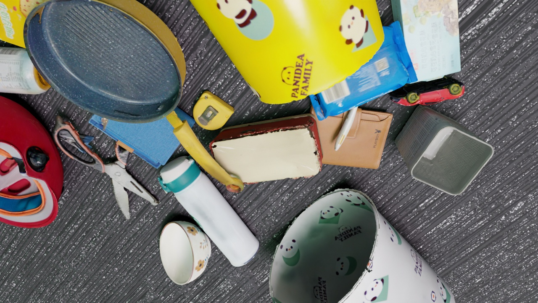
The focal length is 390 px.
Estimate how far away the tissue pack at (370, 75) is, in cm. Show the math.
Opposite edges: (309, 96), (408, 53)
Physical size ~ 15.7 cm
Size in pixels = sqrt((408 - 309)**2 + (96 - 53)**2) = 108 px
Distance = focal length * physical size / size in pixels = 390 * 15.7 / 108 = 56.7 cm
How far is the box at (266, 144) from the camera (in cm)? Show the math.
Opposite edges: (215, 160), (320, 142)
Physical size ~ 16.7 cm
Size in pixels = sqrt((320 - 215)**2 + (160 - 142)**2) = 107 px
Distance = focal length * physical size / size in pixels = 390 * 16.7 / 107 = 60.9 cm
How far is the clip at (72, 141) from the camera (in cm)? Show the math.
Opposite edges: (58, 132), (93, 140)
Physical size ~ 6.0 cm
Size in pixels = sqrt((93 - 58)**2 + (140 - 132)**2) = 36 px
Distance = focal length * physical size / size in pixels = 390 * 6.0 / 36 = 65.0 cm
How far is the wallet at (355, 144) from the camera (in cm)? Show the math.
Opposite edges: (311, 113), (392, 114)
Physical size ~ 13.4 cm
Size in pixels = sqrt((392 - 311)**2 + (114 - 113)**2) = 81 px
Distance = focal length * physical size / size in pixels = 390 * 13.4 / 81 = 64.5 cm
